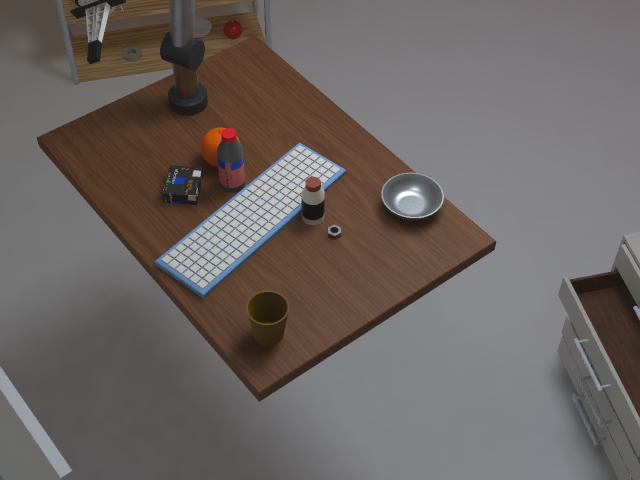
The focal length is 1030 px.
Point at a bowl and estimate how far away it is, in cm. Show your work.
Pixel: (412, 196)
Endpoints: (382, 197), (443, 197)
Span in the image = 443 - 382 = 61 px
True span ~ 12.4 cm
Depth = focal length * true span / span in the image = 1030 * 12.4 / 61 = 209.4 cm
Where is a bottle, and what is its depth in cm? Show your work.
Pixel: (230, 162)
Endpoints: (218, 161), (243, 159)
Span in the image = sqrt((243 - 218)**2 + (161 - 159)**2) = 25 px
True span ~ 5.0 cm
Depth = focal length * true span / span in the image = 1030 * 5.0 / 25 = 206.0 cm
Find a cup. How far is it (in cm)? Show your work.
Pixel: (268, 313)
Endpoints: (267, 291), (267, 345)
Span in the image = 345 - 291 = 54 px
True span ~ 9.8 cm
Depth = focal length * true span / span in the image = 1030 * 9.8 / 54 = 186.9 cm
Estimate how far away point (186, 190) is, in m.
2.106
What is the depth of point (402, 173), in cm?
213.6
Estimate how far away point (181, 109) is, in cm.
227.7
